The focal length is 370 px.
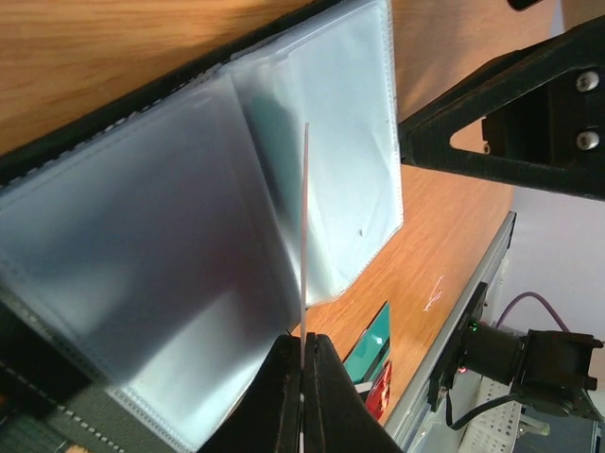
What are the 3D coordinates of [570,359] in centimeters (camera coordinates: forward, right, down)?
(38.8, 28.7, 14.4)

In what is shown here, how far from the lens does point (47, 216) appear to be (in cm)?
6.4

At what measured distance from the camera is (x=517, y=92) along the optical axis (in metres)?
0.136

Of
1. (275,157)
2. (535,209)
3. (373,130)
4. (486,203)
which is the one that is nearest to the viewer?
(275,157)

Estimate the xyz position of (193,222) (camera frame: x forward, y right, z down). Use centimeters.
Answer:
(8.9, -2.5, 0.0)

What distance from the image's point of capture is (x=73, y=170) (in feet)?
0.217

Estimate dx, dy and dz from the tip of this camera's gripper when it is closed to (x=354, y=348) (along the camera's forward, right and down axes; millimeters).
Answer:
(119, 32, 39)

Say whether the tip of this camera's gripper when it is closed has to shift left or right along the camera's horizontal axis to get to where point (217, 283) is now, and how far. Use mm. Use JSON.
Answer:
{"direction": "left", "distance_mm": 22}

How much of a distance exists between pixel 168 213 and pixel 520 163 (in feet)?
0.431

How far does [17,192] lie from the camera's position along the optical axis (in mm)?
60

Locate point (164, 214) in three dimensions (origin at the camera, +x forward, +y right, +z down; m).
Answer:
(0.082, -0.030, -0.002)

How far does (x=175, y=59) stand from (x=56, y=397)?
0.254ft

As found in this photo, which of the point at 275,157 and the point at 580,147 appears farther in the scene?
the point at 580,147

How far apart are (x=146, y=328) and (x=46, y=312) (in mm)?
21

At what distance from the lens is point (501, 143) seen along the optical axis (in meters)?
0.175

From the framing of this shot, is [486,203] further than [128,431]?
Yes

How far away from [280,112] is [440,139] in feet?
0.256

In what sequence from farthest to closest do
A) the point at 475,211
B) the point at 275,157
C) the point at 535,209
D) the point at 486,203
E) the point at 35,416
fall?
the point at 535,209 → the point at 486,203 → the point at 475,211 → the point at 275,157 → the point at 35,416

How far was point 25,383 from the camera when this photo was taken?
0.230 feet

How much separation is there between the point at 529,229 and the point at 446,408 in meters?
0.383

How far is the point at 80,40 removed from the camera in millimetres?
69

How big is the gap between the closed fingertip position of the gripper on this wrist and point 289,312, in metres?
0.034

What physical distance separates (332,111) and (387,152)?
4.1cm

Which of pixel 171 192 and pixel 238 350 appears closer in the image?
pixel 171 192

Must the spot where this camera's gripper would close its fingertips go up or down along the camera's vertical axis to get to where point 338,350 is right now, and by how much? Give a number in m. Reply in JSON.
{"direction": "down", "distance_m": 0.035}

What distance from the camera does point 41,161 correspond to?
69 mm

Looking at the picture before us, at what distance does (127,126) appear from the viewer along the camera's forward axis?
7.3 cm
